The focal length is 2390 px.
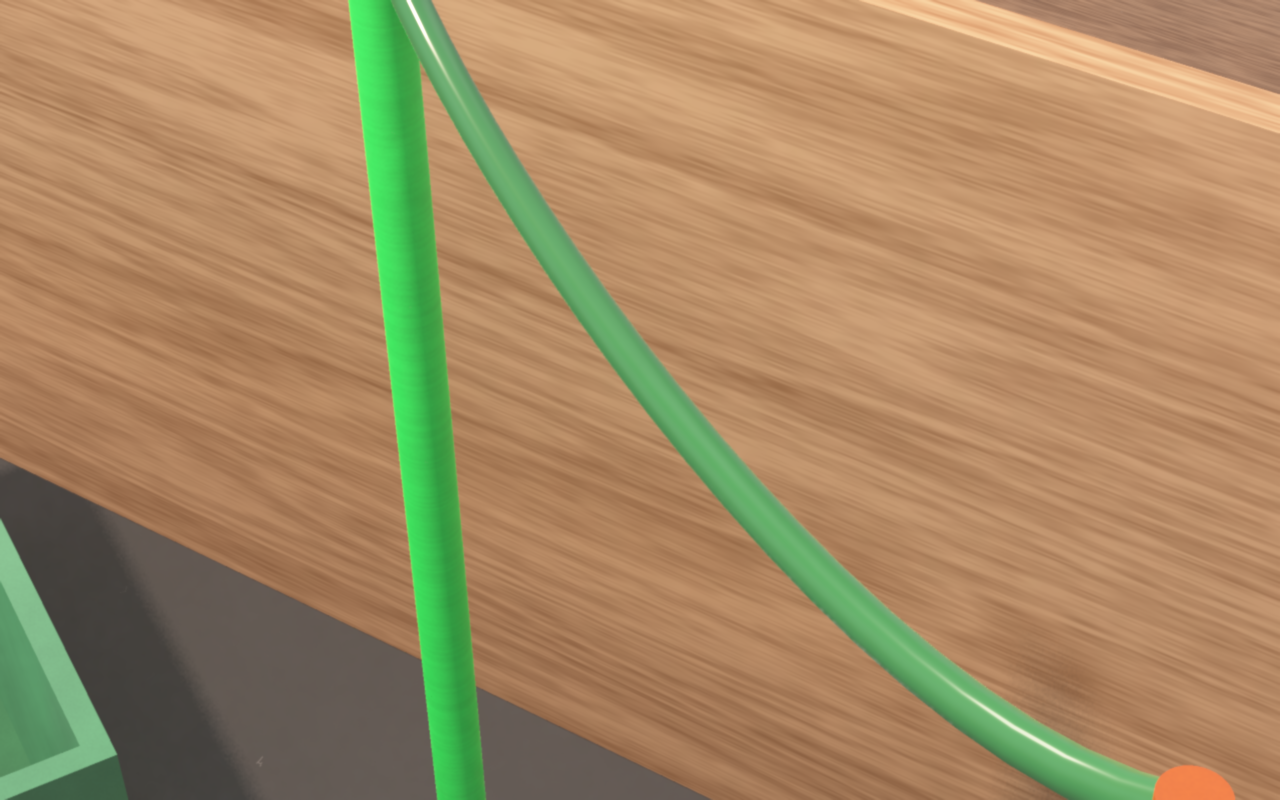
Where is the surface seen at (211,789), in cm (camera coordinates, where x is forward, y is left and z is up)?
(94.8, 17.0, -15.5)

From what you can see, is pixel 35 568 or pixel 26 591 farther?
pixel 35 568

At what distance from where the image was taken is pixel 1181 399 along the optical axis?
2.746ft

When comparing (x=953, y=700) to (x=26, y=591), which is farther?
(x=26, y=591)

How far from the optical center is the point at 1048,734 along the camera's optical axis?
40.9 centimetres

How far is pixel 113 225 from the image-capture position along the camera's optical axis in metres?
1.133

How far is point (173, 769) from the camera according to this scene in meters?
0.956

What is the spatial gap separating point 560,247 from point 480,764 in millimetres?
312

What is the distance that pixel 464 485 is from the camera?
3.619 feet

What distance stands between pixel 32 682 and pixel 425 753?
191 mm

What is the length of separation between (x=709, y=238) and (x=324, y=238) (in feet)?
0.695

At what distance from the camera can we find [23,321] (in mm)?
1230

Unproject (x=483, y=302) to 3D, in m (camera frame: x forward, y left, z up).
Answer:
(1.016, 0.067, 0.042)

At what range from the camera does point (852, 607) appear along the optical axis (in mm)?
461

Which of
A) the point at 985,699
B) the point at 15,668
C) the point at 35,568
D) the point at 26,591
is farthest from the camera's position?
the point at 35,568

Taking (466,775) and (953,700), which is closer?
(953,700)

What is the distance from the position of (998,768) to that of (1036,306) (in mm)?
252

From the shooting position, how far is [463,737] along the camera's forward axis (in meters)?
0.798

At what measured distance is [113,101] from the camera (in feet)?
3.527

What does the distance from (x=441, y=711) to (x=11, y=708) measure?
0.796ft

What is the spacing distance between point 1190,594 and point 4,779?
0.433 metres

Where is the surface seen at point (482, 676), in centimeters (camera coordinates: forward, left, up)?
(119.2, 7.9, -13.8)

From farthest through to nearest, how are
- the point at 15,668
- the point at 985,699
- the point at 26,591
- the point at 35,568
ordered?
the point at 35,568
the point at 15,668
the point at 26,591
the point at 985,699
